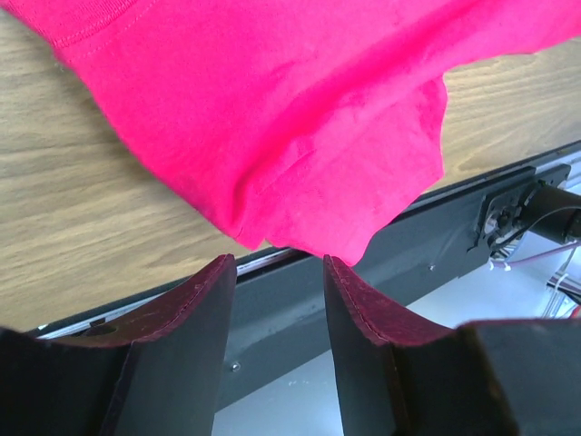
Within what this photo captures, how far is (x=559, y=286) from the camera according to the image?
2.342ft

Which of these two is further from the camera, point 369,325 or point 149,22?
point 149,22

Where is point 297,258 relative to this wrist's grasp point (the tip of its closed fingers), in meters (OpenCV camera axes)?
(0.009, 0.011, 0.131)

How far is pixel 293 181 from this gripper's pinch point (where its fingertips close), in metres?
0.069

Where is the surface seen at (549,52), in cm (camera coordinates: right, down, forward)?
(25.3, -16.9, 34.7)

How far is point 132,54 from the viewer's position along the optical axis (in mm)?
151

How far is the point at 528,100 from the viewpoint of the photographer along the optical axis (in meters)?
0.366

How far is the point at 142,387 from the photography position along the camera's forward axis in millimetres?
61

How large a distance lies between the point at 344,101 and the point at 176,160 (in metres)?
0.099

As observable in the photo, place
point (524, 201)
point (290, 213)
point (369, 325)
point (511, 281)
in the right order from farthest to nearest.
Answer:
point (511, 281), point (524, 201), point (290, 213), point (369, 325)

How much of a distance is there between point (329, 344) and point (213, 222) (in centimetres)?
22.0

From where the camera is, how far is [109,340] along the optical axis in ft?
0.210

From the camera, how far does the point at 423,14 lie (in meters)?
0.234

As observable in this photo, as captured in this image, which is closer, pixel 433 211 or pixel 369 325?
pixel 369 325

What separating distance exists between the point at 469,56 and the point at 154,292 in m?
0.257

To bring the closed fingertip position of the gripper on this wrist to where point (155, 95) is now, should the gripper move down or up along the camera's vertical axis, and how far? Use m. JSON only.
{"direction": "up", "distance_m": 0.075}

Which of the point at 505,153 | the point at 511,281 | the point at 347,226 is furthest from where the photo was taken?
the point at 511,281

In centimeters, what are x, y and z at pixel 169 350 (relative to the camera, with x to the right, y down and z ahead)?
(-2.6, 2.7, 7.4)

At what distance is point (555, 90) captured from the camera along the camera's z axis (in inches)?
15.27

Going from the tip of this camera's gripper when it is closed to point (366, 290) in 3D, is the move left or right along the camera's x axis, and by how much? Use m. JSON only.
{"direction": "right", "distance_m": 0.027}

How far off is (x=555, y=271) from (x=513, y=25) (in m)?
0.626

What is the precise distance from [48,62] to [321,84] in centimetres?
13.7

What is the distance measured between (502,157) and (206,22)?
1.155ft

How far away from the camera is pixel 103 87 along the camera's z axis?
14.6 cm

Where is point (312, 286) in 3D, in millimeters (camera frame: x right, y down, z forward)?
(17, 54, 301)

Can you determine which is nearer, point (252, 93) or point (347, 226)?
point (252, 93)

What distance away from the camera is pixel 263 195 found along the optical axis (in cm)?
19.8
